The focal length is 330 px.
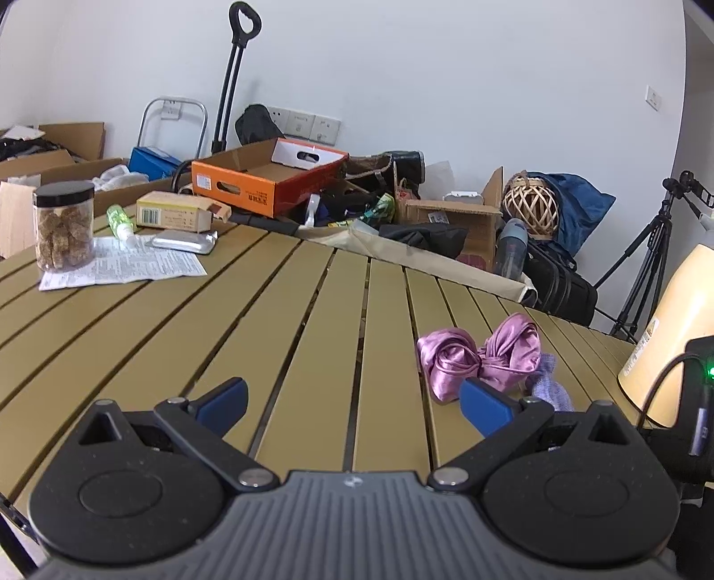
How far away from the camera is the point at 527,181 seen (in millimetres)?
904

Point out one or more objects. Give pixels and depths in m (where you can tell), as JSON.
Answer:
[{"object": "tripod", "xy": [647, 268]}, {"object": "green bottle", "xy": [118, 221], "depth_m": 0.378}, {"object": "pouch", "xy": [551, 379]}, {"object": "small carton", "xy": [179, 214], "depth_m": 0.446}, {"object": "silver foil pack", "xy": [183, 241], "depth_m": 0.410}, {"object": "printed paper sheet", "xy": [125, 266], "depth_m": 0.325}]

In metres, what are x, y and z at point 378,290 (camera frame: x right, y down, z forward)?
(0.031, -0.009, 0.452)

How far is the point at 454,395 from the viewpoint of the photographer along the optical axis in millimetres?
265

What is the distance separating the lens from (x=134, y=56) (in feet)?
2.756

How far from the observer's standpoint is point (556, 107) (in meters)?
0.876

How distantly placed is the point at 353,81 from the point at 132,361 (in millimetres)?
1042

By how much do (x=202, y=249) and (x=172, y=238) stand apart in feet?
0.176

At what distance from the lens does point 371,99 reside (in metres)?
0.940

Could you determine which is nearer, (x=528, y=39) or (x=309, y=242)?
(x=309, y=242)

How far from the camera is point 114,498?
42mm

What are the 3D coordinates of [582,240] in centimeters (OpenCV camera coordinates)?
(71.7, -18.0, 86.7)

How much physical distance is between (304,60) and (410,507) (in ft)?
3.901

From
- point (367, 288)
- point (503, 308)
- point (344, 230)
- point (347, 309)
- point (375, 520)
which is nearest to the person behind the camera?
point (375, 520)

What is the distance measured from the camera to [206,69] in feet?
2.931

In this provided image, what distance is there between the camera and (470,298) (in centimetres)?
52.6

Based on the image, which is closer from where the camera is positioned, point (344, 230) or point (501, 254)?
point (344, 230)

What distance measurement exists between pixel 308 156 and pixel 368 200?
297 millimetres
